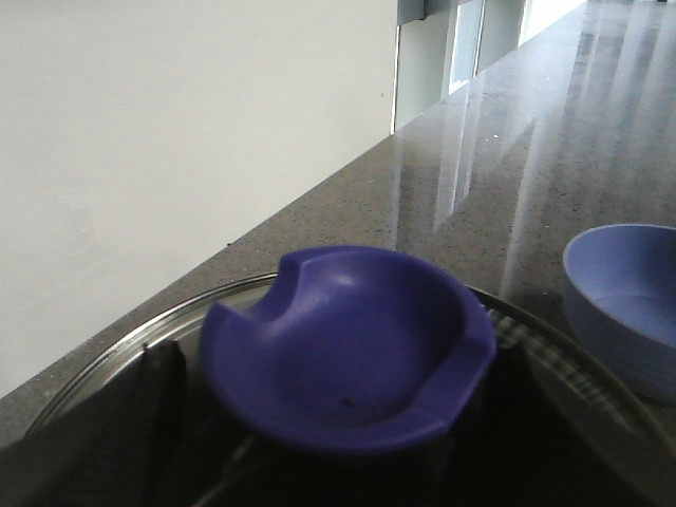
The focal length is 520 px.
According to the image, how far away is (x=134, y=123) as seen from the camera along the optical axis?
1.209 ft

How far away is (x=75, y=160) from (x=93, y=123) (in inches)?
1.05

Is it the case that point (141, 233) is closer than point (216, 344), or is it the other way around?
point (216, 344)

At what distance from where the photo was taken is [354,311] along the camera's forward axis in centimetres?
13.1

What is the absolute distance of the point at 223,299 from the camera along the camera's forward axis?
0.622 ft

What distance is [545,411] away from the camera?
8.8 cm

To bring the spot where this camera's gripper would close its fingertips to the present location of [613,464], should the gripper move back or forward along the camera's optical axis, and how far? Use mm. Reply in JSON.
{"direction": "back", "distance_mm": 44}

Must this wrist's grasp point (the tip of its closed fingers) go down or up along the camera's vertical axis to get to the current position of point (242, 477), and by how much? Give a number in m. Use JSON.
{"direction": "down", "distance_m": 0.040}

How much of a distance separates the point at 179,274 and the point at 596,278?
0.341 meters

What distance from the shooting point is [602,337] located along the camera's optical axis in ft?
1.052

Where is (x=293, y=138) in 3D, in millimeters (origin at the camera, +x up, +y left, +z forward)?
(98, 48, 547)

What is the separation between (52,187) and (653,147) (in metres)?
0.742

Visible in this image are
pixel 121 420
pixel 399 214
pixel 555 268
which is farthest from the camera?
pixel 399 214

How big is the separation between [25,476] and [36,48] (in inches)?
11.89

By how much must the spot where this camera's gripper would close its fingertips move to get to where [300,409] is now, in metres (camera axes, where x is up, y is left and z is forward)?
(-0.004, 0.007, -0.008)

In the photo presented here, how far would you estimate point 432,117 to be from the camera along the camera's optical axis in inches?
33.01

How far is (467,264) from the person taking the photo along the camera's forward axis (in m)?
0.486

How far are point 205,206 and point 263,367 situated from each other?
361 mm

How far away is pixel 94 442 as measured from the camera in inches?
2.84

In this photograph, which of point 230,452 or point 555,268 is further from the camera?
point 555,268

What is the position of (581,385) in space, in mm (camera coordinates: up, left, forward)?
(-46, -74, 159)

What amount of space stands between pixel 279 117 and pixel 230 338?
424 mm

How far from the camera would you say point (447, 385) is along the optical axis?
10.8 cm

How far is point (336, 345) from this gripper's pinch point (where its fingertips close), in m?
0.009

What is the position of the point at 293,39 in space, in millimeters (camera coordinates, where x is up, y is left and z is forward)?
(184, 44, 500)

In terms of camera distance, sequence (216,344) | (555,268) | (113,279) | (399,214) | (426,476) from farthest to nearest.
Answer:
1. (399,214)
2. (555,268)
3. (113,279)
4. (426,476)
5. (216,344)

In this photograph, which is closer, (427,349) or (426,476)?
(427,349)
